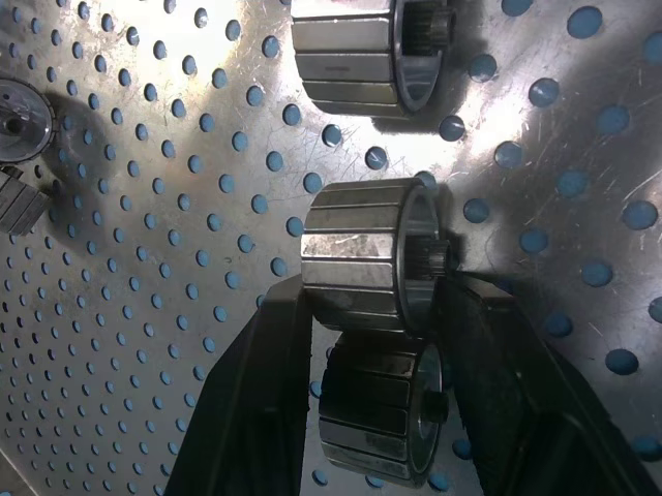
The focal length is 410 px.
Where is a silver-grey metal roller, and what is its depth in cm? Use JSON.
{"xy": [368, 54], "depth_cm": 8.4}
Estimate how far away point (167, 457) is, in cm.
18.3
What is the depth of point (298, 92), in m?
0.123
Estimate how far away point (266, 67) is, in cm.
12.7
